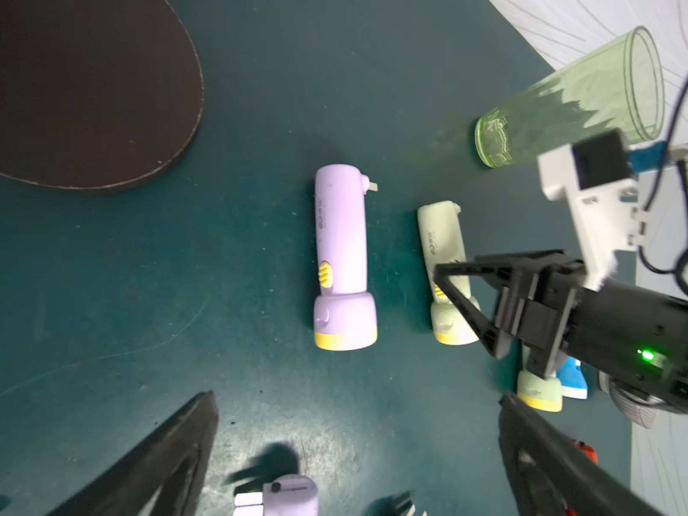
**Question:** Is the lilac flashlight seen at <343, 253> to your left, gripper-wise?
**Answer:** yes

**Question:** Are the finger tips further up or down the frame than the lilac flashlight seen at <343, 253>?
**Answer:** down

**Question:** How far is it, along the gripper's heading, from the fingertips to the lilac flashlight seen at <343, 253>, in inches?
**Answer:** 4.6 in

